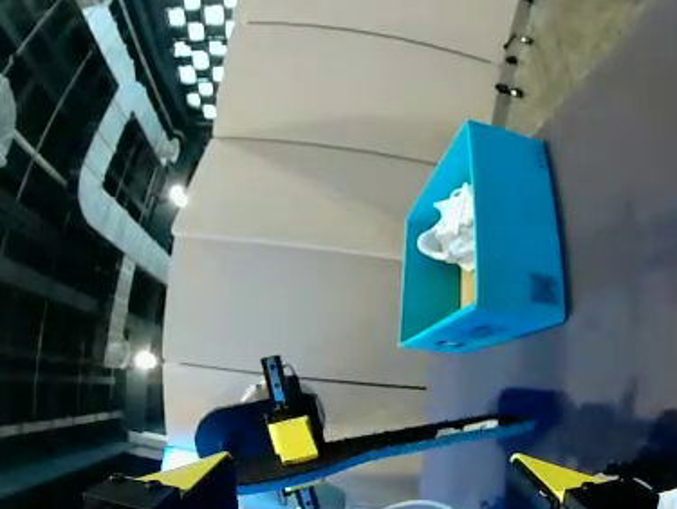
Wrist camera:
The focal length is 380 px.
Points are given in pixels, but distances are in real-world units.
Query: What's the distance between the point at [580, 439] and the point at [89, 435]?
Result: Straight-line distance, the point at [580, 439] to the point at [89, 435]: 609.3 centimetres.
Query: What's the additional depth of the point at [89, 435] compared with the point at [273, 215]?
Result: The distance from the camera to the point at [89, 435] exceeds that to the point at [273, 215] by 226.8 centimetres.
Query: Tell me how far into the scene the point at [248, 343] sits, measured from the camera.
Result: The z-distance from the camera to the point at [248, 343] is 190.5 centimetres.
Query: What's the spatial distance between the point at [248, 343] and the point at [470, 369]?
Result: The 3D distance between the point at [248, 343] and the point at [470, 369] comes to 142.4 centimetres.
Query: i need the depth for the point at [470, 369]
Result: The estimated depth of the point at [470, 369] from the camera is 71.1 centimetres.
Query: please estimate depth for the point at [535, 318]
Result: Judging by eye, the point at [535, 318] is 44.2 centimetres from the camera.
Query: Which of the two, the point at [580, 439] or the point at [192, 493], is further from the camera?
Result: Between the point at [580, 439] and the point at [192, 493], the more distant from the lens is the point at [580, 439].
